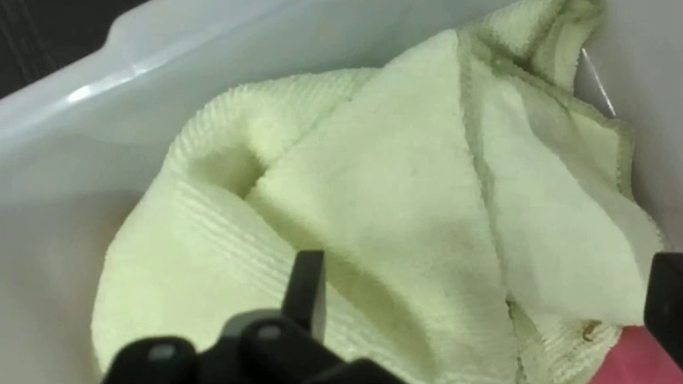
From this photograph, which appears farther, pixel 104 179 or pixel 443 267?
pixel 104 179

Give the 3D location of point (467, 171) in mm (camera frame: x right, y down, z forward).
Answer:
(39, -6, 182)

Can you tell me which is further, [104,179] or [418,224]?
[104,179]

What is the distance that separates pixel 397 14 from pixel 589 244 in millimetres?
95

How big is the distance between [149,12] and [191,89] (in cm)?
2.6

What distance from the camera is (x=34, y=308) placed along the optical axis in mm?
205

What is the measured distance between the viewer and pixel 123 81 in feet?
0.533

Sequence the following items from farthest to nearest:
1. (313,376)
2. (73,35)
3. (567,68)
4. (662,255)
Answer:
(73,35) > (567,68) > (662,255) > (313,376)

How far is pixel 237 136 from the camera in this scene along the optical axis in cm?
18.4

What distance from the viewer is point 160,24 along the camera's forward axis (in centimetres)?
15.8

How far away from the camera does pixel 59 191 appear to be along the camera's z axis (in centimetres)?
20.5

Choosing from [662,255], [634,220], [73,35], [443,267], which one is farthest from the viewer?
[73,35]

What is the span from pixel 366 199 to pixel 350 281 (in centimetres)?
2.5

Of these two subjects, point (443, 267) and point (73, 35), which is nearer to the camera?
point (443, 267)

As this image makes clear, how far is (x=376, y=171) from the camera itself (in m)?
0.182

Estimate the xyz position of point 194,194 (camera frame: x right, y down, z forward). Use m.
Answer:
(-0.041, 0.001, 0.172)

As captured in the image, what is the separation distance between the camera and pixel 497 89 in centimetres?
20.5

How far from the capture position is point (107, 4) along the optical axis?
1.131 meters

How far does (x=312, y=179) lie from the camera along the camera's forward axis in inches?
7.18

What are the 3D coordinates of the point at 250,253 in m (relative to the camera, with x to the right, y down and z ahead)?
(-0.025, 0.017, 0.171)

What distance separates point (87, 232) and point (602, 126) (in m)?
0.201

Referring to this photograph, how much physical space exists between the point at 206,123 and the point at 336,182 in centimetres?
4.2

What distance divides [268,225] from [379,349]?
4.9cm
